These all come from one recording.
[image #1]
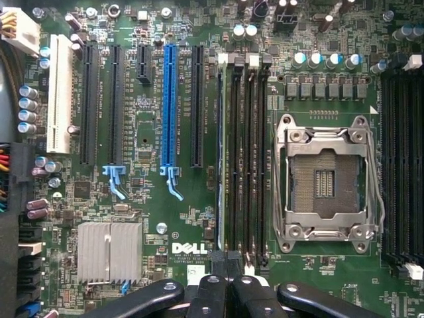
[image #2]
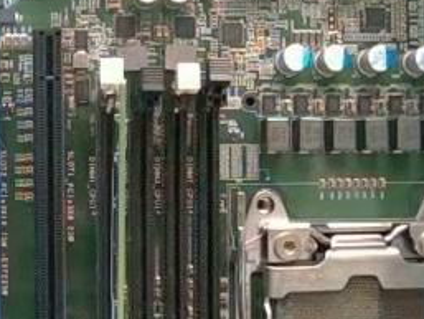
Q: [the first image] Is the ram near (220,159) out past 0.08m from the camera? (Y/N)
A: Y
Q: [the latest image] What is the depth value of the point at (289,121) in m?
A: roughly 0.211m
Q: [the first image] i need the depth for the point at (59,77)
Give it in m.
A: roughly 0.188m
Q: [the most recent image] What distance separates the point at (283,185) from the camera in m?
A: roughly 0.213m
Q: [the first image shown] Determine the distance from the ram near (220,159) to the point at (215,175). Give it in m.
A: roughly 0.019m
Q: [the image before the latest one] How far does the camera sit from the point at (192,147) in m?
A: roughly 0.192m
